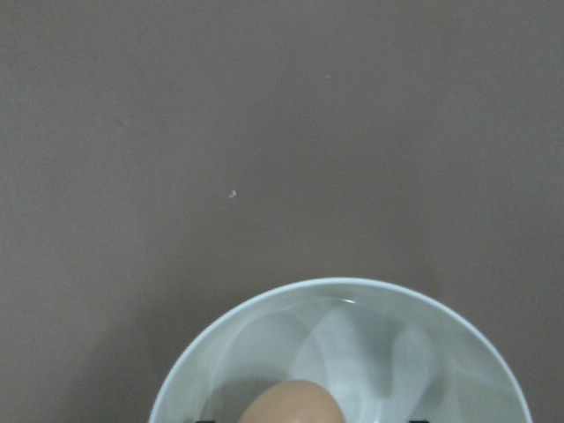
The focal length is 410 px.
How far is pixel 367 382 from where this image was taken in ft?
0.541

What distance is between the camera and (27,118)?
0.544 feet

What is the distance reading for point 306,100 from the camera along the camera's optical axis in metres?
0.166

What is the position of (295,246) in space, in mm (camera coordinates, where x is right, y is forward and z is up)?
(5, 168, -13)

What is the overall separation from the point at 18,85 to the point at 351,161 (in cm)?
13.9

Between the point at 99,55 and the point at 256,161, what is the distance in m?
0.077

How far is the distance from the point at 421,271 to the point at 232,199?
3.27 inches

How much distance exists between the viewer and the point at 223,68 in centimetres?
16.6

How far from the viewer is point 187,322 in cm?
16.8

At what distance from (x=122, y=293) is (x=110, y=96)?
0.080m

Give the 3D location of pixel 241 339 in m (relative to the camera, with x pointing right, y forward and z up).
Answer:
(-0.016, 0.163, -0.050)

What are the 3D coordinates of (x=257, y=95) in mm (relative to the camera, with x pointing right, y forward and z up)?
(-10, 166, 48)

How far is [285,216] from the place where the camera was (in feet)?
0.549

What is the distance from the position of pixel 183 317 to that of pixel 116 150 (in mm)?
73

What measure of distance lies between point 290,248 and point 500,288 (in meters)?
0.088

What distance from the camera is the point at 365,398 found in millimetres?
165

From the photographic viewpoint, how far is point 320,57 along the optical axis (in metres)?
0.166

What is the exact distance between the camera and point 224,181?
167 millimetres
